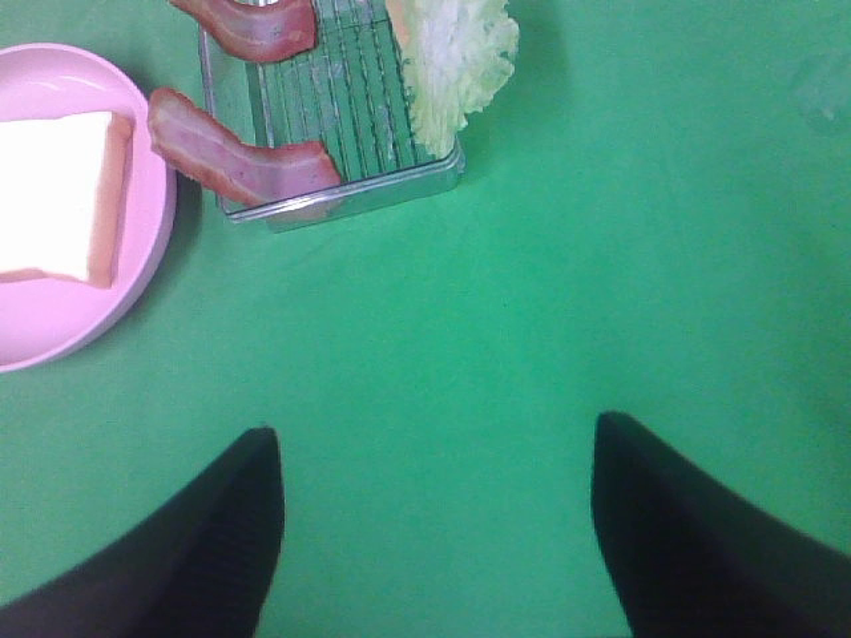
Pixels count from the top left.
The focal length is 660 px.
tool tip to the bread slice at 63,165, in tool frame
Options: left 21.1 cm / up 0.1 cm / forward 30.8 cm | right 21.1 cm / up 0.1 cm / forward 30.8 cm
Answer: left 21.1 cm / up 0.1 cm / forward 30.8 cm
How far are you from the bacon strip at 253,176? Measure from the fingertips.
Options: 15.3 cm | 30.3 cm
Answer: 30.3 cm
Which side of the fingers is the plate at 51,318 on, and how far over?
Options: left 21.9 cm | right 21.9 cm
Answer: left 21.9 cm
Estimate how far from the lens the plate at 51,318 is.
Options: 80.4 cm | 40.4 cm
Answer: 40.4 cm
